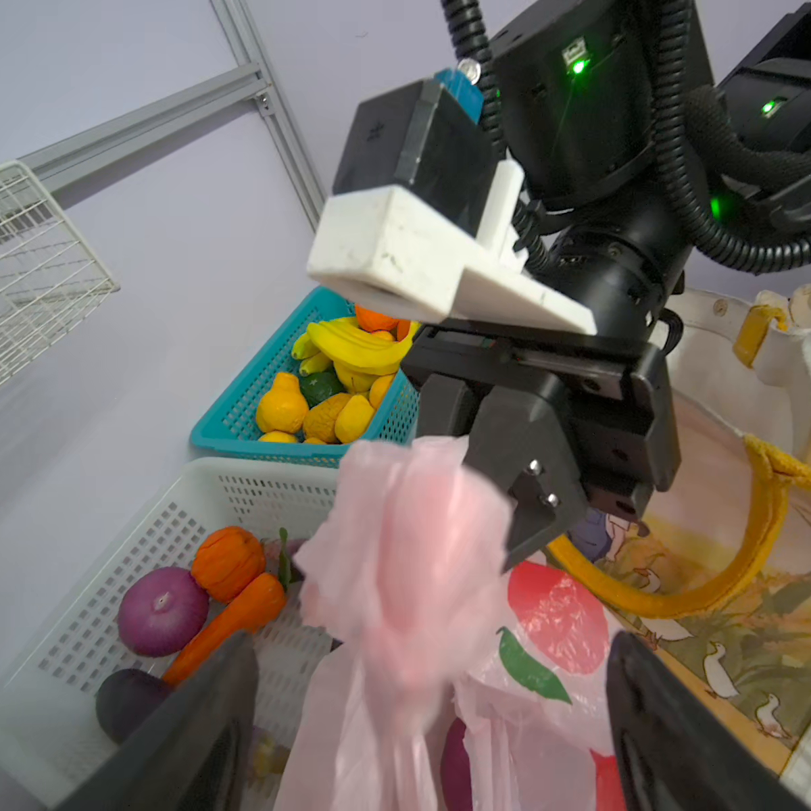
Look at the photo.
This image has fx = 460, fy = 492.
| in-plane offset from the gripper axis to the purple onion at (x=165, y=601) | 24.6 centimetres to the left / 25.7 centimetres down |
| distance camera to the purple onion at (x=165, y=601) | 42.2 centimetres |
